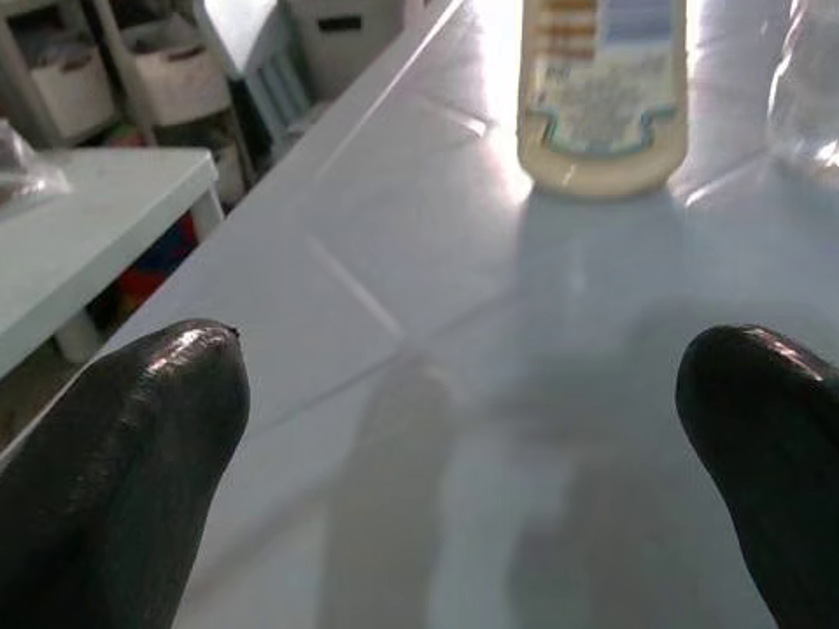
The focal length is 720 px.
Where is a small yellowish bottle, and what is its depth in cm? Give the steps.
Location: (603, 42)
Edges: (519, 49), (685, 49)
Apparent size = 685 − 519 = 166 px
True size ≈ 5.4 cm
Distance = focal length × true size ÷ apparent size = 720 × 5.4 ÷ 166 = 23.4 cm
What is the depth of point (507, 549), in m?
0.139
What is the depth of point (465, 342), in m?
0.196
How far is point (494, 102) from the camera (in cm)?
36.3
